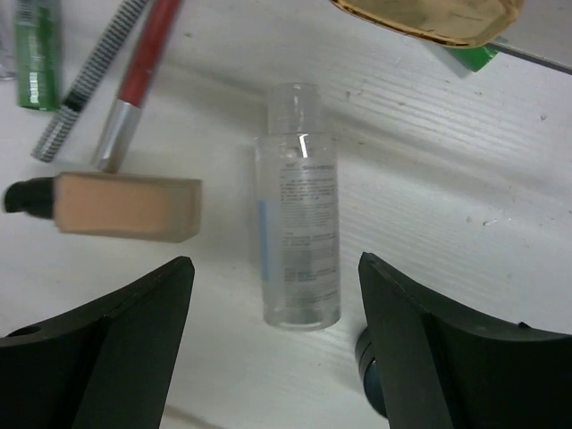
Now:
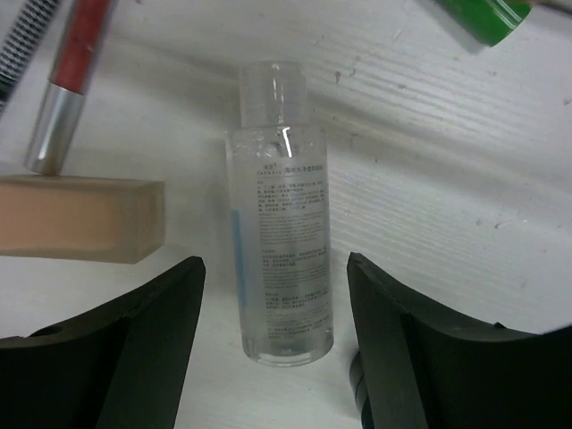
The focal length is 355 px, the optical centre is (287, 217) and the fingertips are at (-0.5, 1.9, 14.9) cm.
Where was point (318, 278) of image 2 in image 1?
[328, 257]
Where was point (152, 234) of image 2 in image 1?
[192, 220]
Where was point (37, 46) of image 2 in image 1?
[107, 70]
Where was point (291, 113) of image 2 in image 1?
[309, 123]
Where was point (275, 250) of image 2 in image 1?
[294, 232]
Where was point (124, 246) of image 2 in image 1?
[170, 229]
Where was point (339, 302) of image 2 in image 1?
[346, 286]
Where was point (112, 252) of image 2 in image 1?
[160, 234]
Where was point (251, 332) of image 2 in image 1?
[271, 303]
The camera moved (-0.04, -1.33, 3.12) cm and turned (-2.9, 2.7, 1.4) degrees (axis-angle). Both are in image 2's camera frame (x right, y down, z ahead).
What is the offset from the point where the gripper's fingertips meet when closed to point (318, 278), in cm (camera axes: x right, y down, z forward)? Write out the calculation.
Match in image 1: (328, 257)
Lens distortion: small
Corrected for the turn = (328, 257) rotated by (2.9, -2.7, -1.4) degrees = (312, 238)
Disparity in y = 238 − 278 = -40 px
Pixels from centre = 238 − 217 = 21 px
Depth = (focal length × move down − pixels from centre × move ahead) / disparity = (355 × (-1.33) − 21 × 3.12) / (-40) = (-472.15 − 65.52) / (-40) = -537.67 / (-40) = 13.4 cm
Right of the camera = (x − centre x) × depth / focal length = (318 − 287) × 13.4 / 355 = 1.2 cm
Down from the camera = (y − centre y) × depth / focal length = (278 − 217) × 13.4 / 355 = 2.3 cm
From the fingertips = (right, down, depth) − fingertips = (1.2, 2.3, 13.4) − (-0.5, 1.9, 14.9) = (1.7, 0.4, -1.5) cm
Between the fingers? yes
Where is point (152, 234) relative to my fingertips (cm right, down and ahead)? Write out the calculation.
Match in image 1: (192, 220)
Lens distortion: small
Corrected for the turn = (192, 220) rotated by (2.9, -2.7, -1.4) degrees = (174, 205)
Disparity in y = 205 − 234 = -29 px
Pixels from centre = 205 − 217 = -12 px
Depth = (focal length × move down − pixels from centre × move ahead) / disparity = (355 × (-1.33) − (-12) × 3.12) / (-29) = (-472.15 − (-37.44)) / (-29) = -434.71 / (-29) = 15.0 cm
Right of the camera = (x − centre x) × depth / focal length = (152 − 287) × 15.0 / 355 = -5.7 cm
Down from the camera = (y − centre y) × depth / focal length = (234 − 217) × 15.0 / 355 = 0.7 cm
From the fingertips = (right, down, depth) − fingertips = (-5.7, 0.7, 15.0) − (-0.5, 1.9, 14.9) = (-5.2, -1.2, 0.1) cm
Between the fingers? no
